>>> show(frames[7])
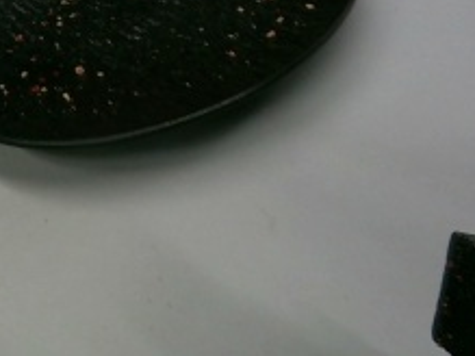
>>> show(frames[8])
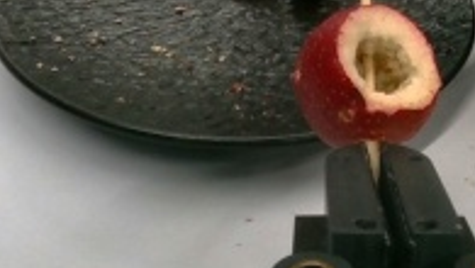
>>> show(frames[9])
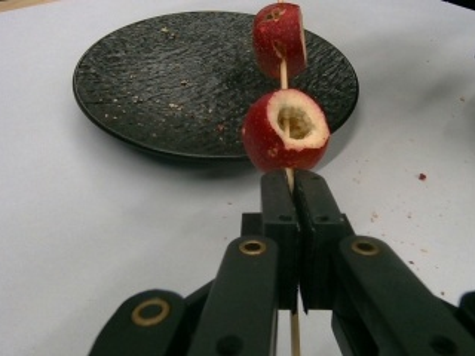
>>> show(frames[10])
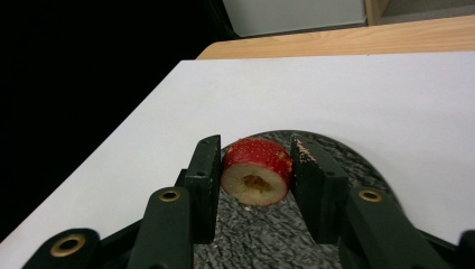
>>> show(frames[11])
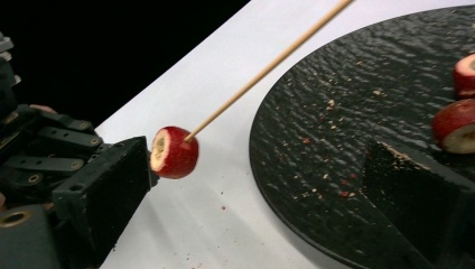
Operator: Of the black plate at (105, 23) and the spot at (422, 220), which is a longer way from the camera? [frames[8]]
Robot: The black plate at (105, 23), it's more distant.
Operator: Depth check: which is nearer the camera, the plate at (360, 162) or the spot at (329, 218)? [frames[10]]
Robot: The spot at (329, 218), it seems.
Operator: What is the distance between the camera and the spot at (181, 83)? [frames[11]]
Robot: It's roughly 404 millimetres from the lens.
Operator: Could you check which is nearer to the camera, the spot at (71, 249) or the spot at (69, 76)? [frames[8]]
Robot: The spot at (71, 249).
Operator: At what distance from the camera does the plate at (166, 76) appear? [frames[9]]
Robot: I'd say 255 millimetres.
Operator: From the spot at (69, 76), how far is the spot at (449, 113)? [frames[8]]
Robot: Best guess: 148 millimetres.
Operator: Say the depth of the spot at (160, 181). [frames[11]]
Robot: The depth is 257 millimetres.
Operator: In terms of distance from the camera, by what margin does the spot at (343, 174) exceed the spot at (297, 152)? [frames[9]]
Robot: The spot at (343, 174) is 90 millimetres farther back.
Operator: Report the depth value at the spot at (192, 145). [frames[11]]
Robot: It's 148 millimetres away.
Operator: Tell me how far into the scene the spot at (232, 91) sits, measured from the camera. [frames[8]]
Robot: 205 millimetres, roughly.
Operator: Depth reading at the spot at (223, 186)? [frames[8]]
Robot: It's roughly 187 millimetres from the lens.
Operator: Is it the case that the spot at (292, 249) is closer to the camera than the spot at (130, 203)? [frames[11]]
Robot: No.
